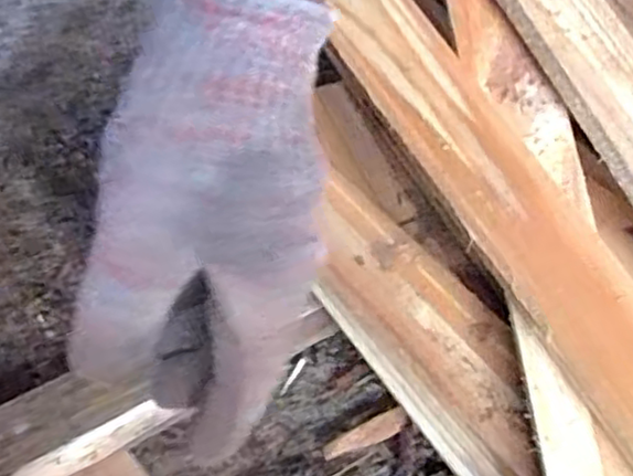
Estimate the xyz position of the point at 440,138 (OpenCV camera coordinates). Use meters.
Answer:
(0.067, -0.051, 0.381)

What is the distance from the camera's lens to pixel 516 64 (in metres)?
0.406

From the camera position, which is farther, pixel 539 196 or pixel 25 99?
pixel 25 99

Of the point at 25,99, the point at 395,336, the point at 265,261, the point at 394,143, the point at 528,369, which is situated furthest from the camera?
the point at 25,99

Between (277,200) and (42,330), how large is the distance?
1.037 ft

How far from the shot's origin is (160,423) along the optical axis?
0.433 metres

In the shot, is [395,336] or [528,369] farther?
[395,336]

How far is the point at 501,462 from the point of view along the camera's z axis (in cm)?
36.9

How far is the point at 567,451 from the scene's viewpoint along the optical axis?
1.062 feet

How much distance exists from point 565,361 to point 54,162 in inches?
17.20

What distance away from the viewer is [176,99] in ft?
0.787

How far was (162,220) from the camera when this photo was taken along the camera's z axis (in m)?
0.247

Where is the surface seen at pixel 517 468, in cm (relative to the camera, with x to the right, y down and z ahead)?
(10.3, 11.7, 35.7)

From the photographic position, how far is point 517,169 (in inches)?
14.56

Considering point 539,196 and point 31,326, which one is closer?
point 539,196

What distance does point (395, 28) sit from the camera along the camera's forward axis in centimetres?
41.0

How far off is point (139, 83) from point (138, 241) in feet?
0.163

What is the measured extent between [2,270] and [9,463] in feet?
0.595

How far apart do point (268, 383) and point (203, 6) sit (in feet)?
0.444

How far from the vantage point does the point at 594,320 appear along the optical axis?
32.8cm

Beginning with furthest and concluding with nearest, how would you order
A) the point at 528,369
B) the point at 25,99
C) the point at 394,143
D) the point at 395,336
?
the point at 25,99, the point at 394,143, the point at 395,336, the point at 528,369

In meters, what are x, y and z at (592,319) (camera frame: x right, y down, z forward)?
(0.131, 0.039, 0.329)

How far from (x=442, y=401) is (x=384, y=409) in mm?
59
